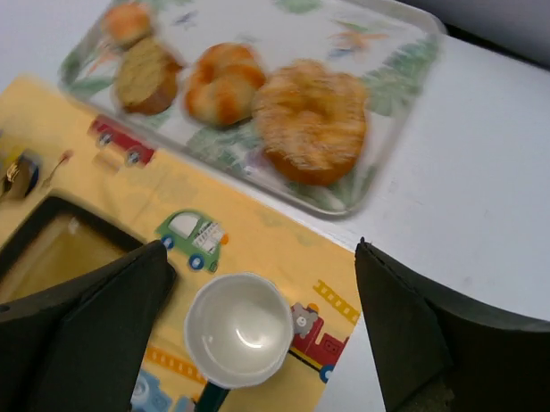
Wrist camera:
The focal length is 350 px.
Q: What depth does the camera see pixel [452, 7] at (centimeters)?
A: 43.6 cm
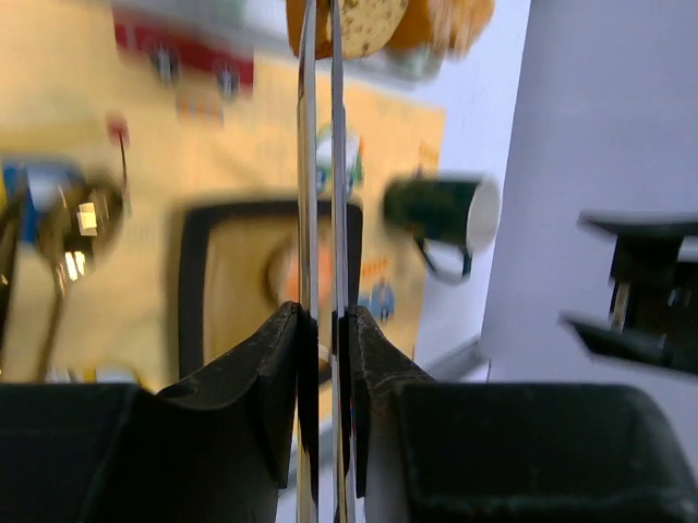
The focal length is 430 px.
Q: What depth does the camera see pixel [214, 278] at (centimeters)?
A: 32.8 cm
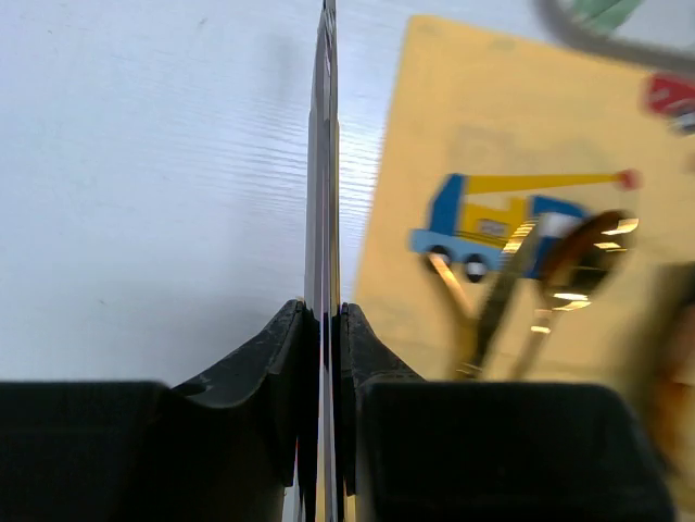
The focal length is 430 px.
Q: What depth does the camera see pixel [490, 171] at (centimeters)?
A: 25.5 cm
